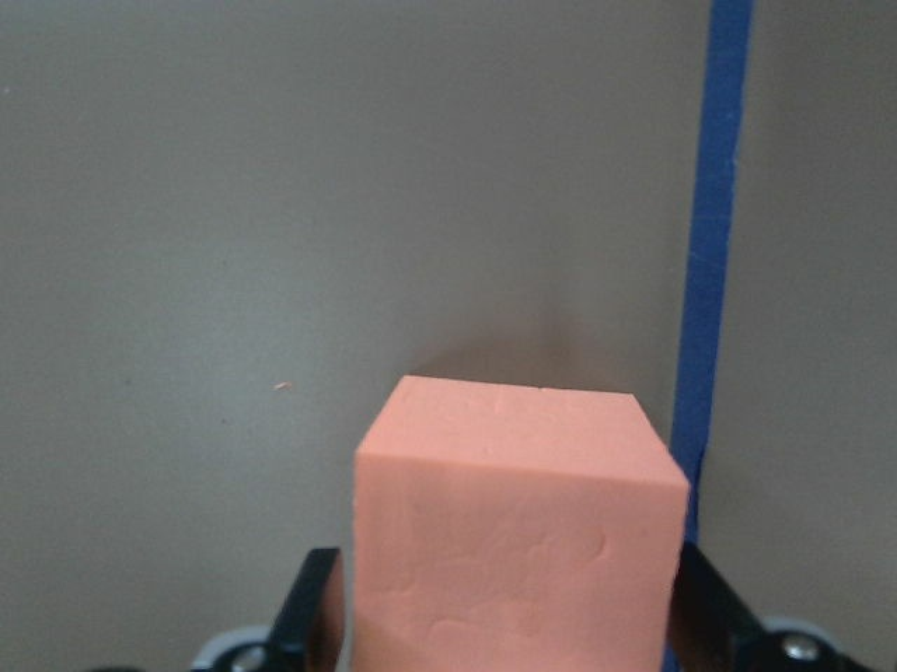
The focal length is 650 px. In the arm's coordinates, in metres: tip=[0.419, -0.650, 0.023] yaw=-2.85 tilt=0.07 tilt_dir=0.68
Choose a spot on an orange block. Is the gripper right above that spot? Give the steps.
Orange block: pixel (522, 510)
Going straight down, the gripper lands at: (500, 572)
Offset right in the picture ≈ 0.005 m
Offset up in the picture ≈ 0.033 m
Picture right, in the arm's axes = (cos(yaw), sin(yaw)) = (cos(-2.85), sin(-2.85)) = (-0.958, -0.287)
Picture up, in the arm's axes = (-sin(yaw), cos(yaw)) = (0.287, -0.958)
Move = offset right · picture right + offset up · picture up = 0.005 · (-0.958, -0.287) + 0.033 · (0.287, -0.958) = (0.005, -0.033) m
New position = tip + move = (0.419, -0.650) + (0.005, -0.033) = (0.424, -0.683) m
Distance to move = √(0.005² + (-0.033)²) = 0.033 m
Lined up (within 0.02 m)? 0.033 ≥ 0.02, so no
